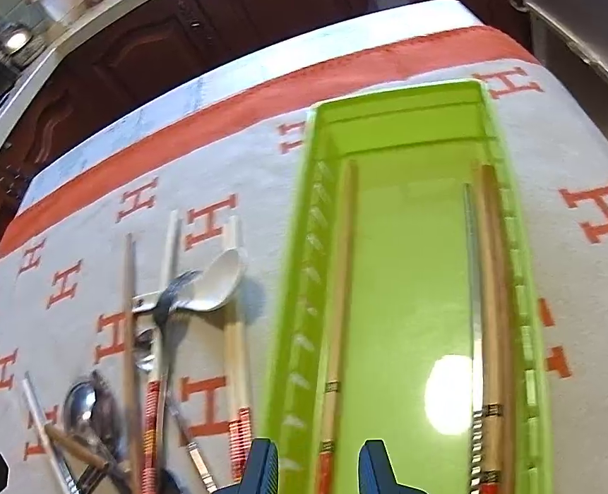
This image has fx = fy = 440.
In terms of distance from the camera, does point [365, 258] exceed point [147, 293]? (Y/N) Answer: N
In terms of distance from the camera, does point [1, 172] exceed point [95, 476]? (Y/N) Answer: Y
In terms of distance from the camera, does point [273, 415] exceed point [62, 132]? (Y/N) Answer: N
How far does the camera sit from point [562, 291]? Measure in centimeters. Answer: Point [562, 291] appears at a camera distance of 20.3 cm.
